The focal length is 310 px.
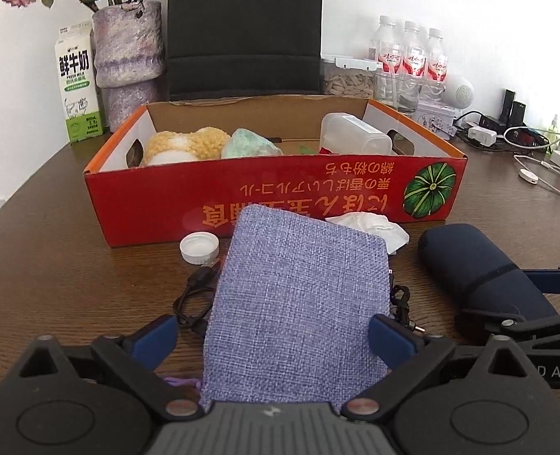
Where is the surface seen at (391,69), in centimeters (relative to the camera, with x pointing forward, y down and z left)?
(52.7, -31.4, -22.0)

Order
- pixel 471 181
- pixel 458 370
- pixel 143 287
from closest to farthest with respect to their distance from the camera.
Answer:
pixel 458 370
pixel 143 287
pixel 471 181

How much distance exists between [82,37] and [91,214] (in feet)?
1.251

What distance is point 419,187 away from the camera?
0.834ft

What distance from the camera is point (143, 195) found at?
8.31 inches

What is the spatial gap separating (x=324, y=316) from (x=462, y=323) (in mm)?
102

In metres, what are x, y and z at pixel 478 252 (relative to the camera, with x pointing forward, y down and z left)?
(0.202, 0.017, -0.152)

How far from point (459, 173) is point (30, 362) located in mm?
323

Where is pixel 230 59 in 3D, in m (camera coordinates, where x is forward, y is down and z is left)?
(0.454, -0.277, 0.080)

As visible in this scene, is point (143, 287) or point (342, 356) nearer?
point (342, 356)

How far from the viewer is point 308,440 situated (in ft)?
0.157

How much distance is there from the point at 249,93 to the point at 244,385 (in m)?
0.471

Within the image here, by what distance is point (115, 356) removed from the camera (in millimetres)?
75

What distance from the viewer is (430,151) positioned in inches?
11.74

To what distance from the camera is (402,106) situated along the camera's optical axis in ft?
1.628

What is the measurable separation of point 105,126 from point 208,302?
51.4cm

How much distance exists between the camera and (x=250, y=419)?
5.4 cm

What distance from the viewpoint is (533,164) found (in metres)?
0.508

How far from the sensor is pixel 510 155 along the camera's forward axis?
0.518 metres

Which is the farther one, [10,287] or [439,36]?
[439,36]

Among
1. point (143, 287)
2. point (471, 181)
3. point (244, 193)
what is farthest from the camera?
point (471, 181)

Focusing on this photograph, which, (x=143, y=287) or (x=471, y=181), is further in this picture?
(x=471, y=181)

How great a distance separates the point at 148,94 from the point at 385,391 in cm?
56.2
